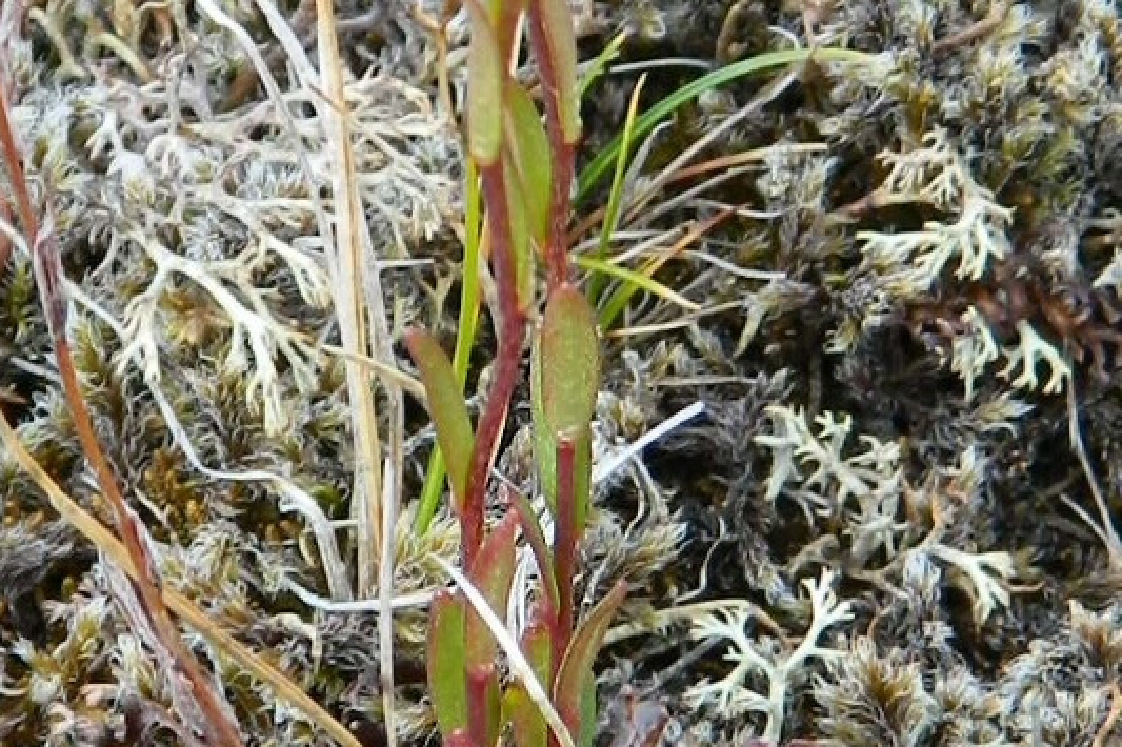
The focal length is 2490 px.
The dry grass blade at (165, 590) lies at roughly seventeen centimetres from the camera.
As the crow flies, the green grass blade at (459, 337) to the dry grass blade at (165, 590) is three centimetres.
